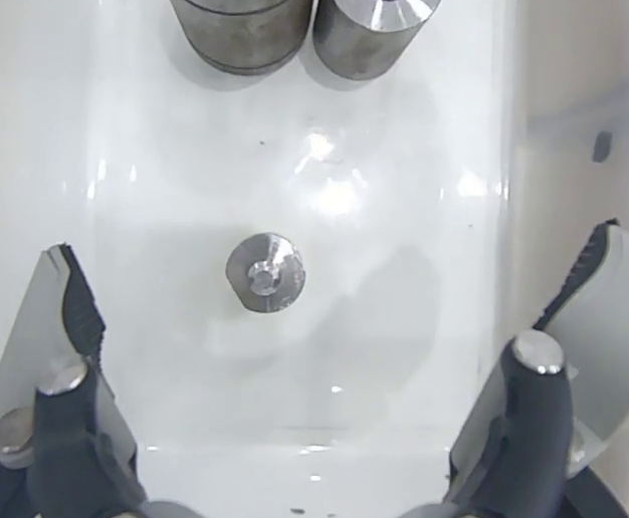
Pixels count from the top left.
(1) What distance is the small steel stud @ 266,274 from the camera at? Report lengths in inches. Answer in a sentence.
Solution: The small steel stud @ 266,274 lies at roughly 5.8in from the camera.
(2) Could you estimate how far the surface at 423,407 is from the camera? Report lengths in inches. Answer in a sentence.
Solution: From the lens, the surface at 423,407 is about 8.2in away.
(3) Find the distance between the surface at 398,219 and the camera. Report lengths in inches. Answer in a sentence.
Solution: The distance from the camera to the surface at 398,219 is 7.9in.
(4) Of the two, the surface at 202,504 and the surface at 580,52, which one is farther back? Answer in a sentence.
Solution: Measured from the camera, the farther of the surface at 202,504 and the surface at 580,52 is the surface at 202,504.
